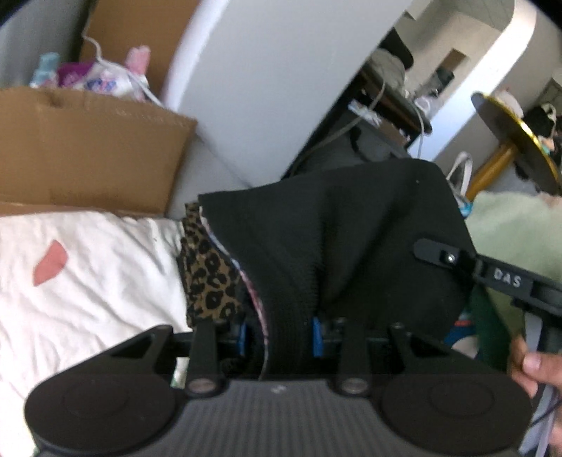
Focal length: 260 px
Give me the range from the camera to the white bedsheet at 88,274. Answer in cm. It's 29.0 cm away.
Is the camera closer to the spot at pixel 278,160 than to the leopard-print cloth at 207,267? no
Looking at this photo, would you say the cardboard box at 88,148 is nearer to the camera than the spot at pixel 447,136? yes
